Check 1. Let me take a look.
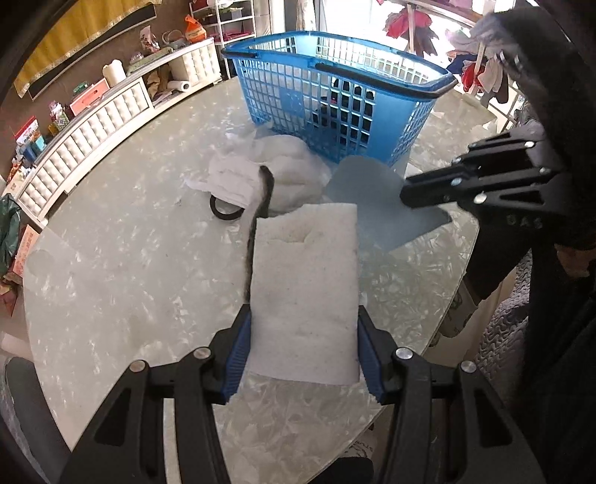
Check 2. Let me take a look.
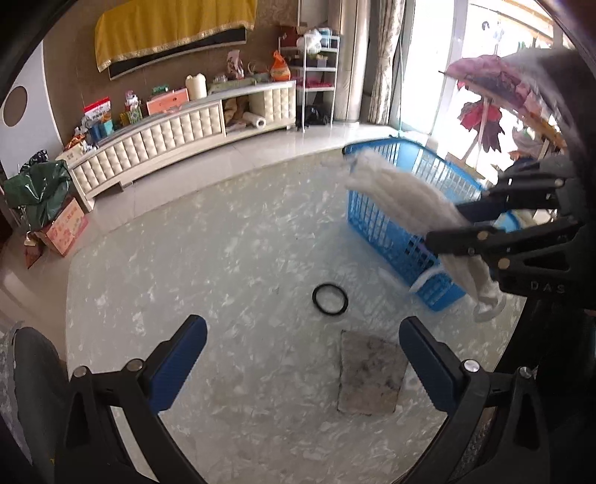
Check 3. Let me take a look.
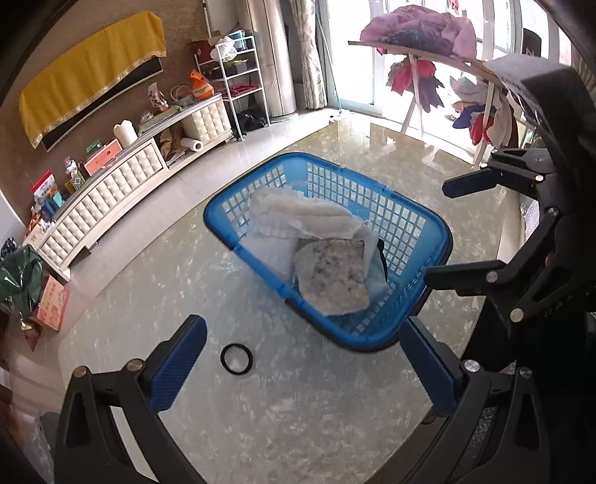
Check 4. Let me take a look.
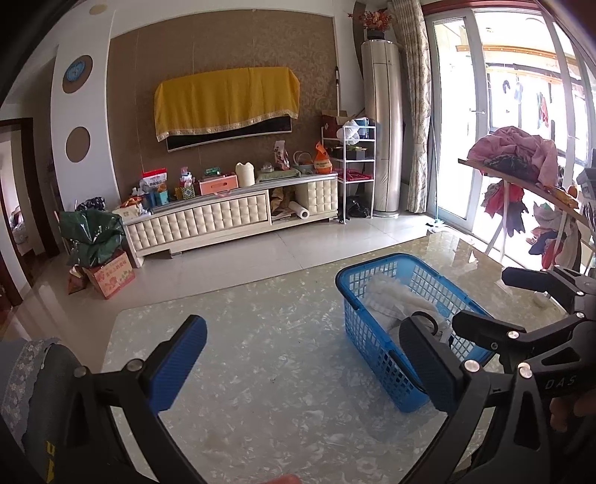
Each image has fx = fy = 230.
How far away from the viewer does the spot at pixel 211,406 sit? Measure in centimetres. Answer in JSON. {"answer_cm": 28.8}
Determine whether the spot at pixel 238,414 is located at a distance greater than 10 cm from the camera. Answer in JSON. {"answer": true}
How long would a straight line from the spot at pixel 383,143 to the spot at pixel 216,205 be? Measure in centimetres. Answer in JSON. {"answer_cm": 147.9}
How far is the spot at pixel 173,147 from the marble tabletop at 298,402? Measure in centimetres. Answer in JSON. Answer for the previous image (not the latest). {"answer_cm": 182.7}
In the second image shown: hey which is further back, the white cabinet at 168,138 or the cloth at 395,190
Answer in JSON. {"answer": "white cabinet"}
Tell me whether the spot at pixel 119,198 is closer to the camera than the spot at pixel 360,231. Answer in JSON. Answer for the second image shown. {"answer": false}
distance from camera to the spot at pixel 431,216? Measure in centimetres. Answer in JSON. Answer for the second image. {"answer_cm": 13.9}
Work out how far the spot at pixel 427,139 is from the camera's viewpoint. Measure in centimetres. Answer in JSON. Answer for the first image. {"answer_cm": 30.4}
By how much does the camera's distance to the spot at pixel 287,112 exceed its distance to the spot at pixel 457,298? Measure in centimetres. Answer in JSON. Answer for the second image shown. {"answer_cm": 132.1}
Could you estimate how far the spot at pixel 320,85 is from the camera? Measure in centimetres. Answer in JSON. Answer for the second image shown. {"answer_cm": 149.1}
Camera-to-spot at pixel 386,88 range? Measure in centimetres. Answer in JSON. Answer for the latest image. {"answer_cm": 150.7}
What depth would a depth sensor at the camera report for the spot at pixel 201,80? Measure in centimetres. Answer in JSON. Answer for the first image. {"answer_cm": 125.6}
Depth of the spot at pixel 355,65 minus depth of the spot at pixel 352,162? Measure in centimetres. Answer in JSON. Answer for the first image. {"answer_cm": 10.3}
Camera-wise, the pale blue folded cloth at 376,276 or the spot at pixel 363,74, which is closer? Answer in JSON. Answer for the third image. {"answer": "pale blue folded cloth at 376,276"}
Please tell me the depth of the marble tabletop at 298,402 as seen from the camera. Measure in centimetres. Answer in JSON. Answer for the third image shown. {"answer_cm": 24.2}
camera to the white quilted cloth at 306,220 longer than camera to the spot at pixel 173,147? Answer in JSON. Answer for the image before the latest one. {"answer": false}
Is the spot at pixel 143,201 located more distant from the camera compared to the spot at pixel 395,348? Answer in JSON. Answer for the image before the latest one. {"answer": true}
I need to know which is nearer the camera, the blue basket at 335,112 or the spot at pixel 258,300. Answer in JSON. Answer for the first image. {"answer": "spot at pixel 258,300"}
